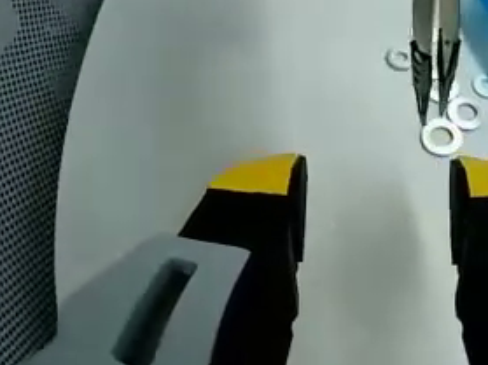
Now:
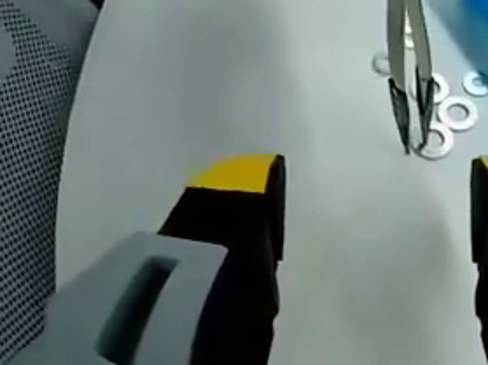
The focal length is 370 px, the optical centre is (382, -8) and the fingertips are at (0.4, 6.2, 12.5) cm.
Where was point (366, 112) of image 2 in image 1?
[377, 107]
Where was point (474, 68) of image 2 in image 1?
[484, 71]
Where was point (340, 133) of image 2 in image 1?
[345, 130]
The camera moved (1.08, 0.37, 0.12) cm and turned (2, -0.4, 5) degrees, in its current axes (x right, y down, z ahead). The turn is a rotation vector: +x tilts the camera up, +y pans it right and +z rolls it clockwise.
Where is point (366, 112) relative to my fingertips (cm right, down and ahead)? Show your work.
In image 1: (377, 107)
Lens distortion: small
Corrected for the turn = (377, 107) rotated by (-2, 0.4, -5) degrees = (390, 121)
Disparity in x = 390 - 366 = 24 px
Pixels from centre = 390 - 382 = 8 px
Depth = (focal length * move right - pixels from centre * move ahead) / disparity = (370 * 1.08 - 8 * 0.12) / 24 = (399.6 - 0.96) / 24 = 398.64 / 24 = 16.6 cm
Right of the camera ≈ -0.7 cm
Down from the camera ≈ 5.6 cm
From the fingertips = (right, down, depth) - fingertips = (-0.7, 5.6, 16.6) - (0.4, 6.2, 12.5) = (-1.1, -0.6, 4.1) cm
If I closed now, would that point be between the fingertips? no
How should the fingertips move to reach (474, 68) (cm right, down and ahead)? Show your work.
In image 1: (484, 71)
Lens distortion: small
Corrected for the turn = (484, 71) rotated by (-2, 0.4, -5) degrees = (495, 75)
Disparity in x = 495 - 474 = 21 px
Pixels from centre = 495 - 382 = 113 px
Depth = (focal length * move right - pixels from centre * move ahead) / disparity = (370 * 1.08 - 113 * 0.12) / 21 = (399.6 - 13.56) / 21 = 386.04 / 21 = 18.4 cm
Right of the camera ≈ 4.8 cm
Down from the camera ≈ 3.9 cm
From the fingertips = (right, down, depth) - fingertips = (4.8, 3.9, 18.4) - (0.4, 6.2, 12.5) = (4.4, -2.3, 5.9) cm
If I closed now, would that point be between the fingertips? no
